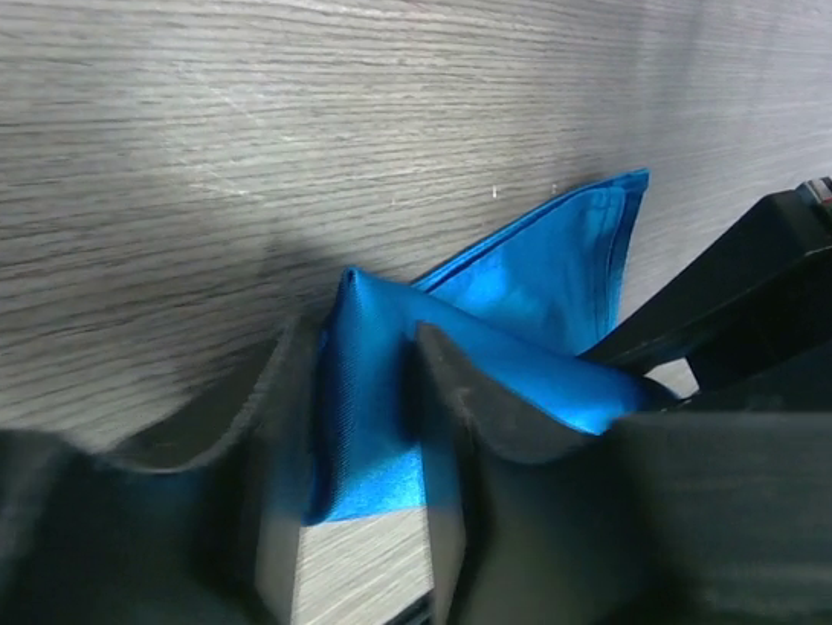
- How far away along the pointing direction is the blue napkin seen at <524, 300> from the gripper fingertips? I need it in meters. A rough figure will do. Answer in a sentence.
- Along the gripper's pointing direction, the blue napkin seen at <524, 300> lies ahead of the fingertips by 0.04 m.
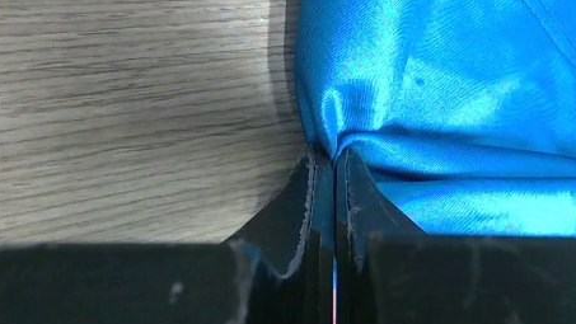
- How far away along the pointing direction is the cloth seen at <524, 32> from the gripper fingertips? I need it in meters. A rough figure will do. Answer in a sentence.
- Along the gripper's pointing direction, the cloth seen at <524, 32> lies ahead of the fingertips by 0.05 m.
